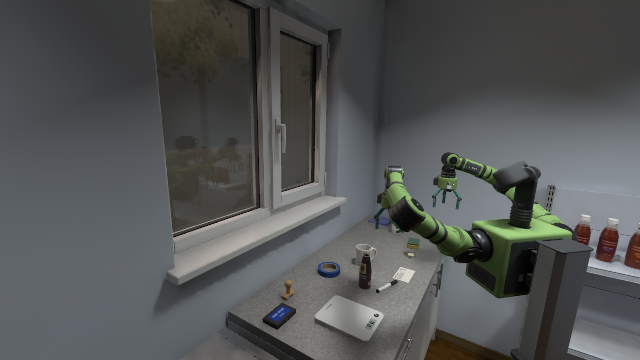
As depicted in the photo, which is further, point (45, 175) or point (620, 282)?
point (620, 282)

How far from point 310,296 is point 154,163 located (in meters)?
0.801

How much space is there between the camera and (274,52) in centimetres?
122.5

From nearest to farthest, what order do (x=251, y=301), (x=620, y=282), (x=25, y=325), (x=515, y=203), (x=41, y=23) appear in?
(x=41, y=23), (x=25, y=325), (x=515, y=203), (x=251, y=301), (x=620, y=282)

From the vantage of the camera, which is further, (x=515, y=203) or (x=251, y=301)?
(x=251, y=301)

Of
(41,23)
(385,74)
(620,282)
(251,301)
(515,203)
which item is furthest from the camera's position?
(385,74)

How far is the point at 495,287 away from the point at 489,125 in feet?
3.919

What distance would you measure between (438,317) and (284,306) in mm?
1606

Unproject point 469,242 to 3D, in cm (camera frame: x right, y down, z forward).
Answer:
(49.8, 20.8, 93.1)

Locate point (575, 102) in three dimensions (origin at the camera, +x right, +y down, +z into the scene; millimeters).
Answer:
(1412, -428, 1546)

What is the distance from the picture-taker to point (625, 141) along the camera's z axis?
1.466 meters

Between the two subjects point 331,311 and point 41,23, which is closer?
point 41,23

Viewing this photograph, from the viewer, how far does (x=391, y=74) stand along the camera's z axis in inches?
80.98

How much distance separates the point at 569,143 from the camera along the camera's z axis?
1.587m

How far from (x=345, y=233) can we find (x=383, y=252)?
1.091 ft

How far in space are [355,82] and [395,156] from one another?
2.212ft

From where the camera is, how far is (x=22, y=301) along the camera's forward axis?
60.0cm

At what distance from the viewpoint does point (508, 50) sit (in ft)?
5.467

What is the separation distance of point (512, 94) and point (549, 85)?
6.89 inches

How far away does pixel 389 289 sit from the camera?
1.256m

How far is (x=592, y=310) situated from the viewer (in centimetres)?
158.6

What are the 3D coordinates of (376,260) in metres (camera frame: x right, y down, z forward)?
(0.306, 0.437, 1.517)

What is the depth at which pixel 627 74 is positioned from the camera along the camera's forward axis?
4.670 ft
